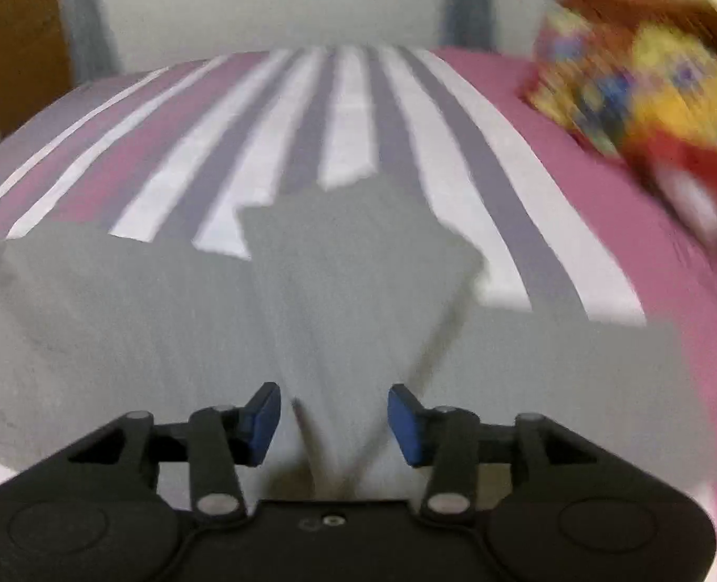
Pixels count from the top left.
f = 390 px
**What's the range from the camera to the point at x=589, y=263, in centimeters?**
28.1

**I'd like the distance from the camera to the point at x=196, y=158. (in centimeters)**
40.2

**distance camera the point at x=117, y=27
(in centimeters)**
132.4

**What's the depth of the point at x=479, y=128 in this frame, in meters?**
0.477

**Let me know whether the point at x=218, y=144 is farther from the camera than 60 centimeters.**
No

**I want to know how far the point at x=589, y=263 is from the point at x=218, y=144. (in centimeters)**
41.6

